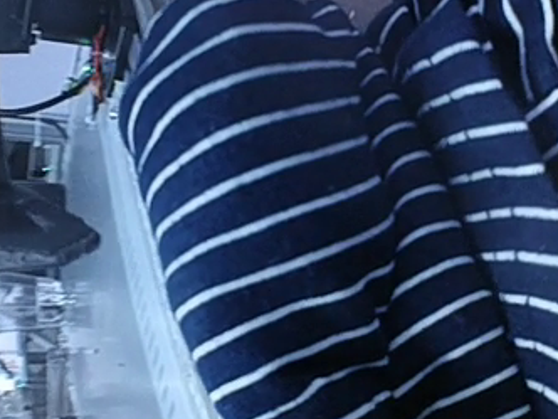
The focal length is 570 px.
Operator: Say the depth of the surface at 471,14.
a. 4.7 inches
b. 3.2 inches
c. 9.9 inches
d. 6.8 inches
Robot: b.
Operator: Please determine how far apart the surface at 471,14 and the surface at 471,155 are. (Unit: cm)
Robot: 2.3 centimetres
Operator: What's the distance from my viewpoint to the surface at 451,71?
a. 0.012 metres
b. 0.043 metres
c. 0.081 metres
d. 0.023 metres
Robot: c.
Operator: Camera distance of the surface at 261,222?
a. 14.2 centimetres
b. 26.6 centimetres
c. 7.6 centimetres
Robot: c.
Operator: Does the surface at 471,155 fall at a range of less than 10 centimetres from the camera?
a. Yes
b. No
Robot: a.
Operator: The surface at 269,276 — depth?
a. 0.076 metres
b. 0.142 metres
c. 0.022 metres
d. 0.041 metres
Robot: a.
